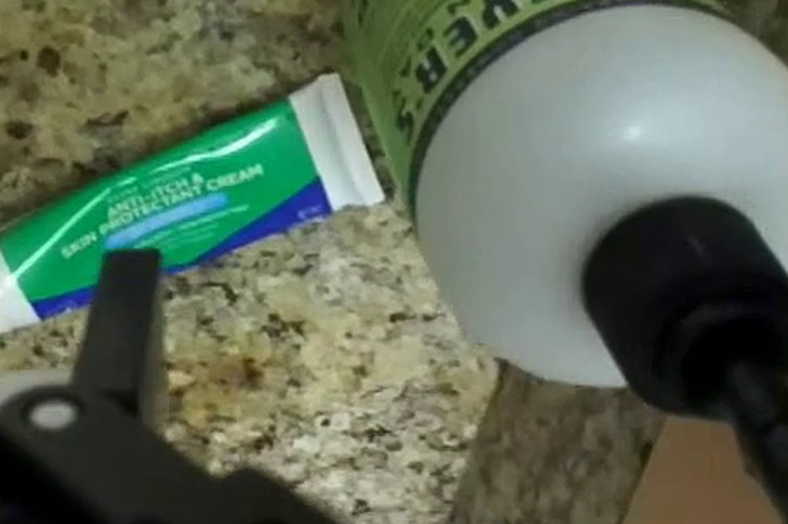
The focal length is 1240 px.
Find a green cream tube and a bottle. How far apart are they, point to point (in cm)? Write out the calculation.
Green cream tube: pixel (273, 168), depth ≈ 30.6 cm
Bottle: pixel (596, 125), depth ≈ 18.0 cm
Offset across the image ≈ 4.8 cm
Depth offset = 30.6 − 18.0 = 12.6 cm
Distance = √(offset across the image² + depth offset²) = √(4.8² + 12.6²) = 13.5 cm
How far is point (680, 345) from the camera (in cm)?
16.1
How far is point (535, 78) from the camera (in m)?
0.187
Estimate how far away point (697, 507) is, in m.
0.247
